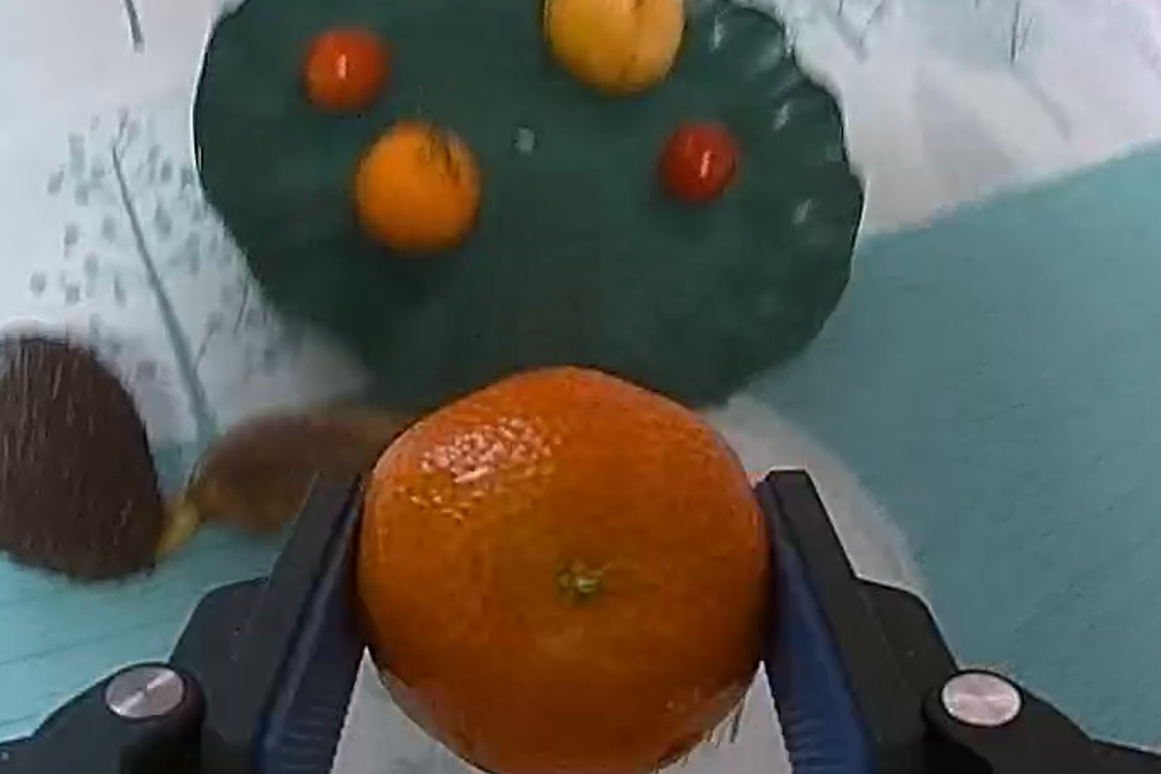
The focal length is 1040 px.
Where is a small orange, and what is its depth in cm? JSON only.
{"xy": [566, 545], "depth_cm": 9.6}
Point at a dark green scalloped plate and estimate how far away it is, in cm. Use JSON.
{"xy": [575, 262], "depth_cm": 35.9}
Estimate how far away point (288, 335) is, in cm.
32.5
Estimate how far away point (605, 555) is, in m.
0.096
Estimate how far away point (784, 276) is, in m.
0.362
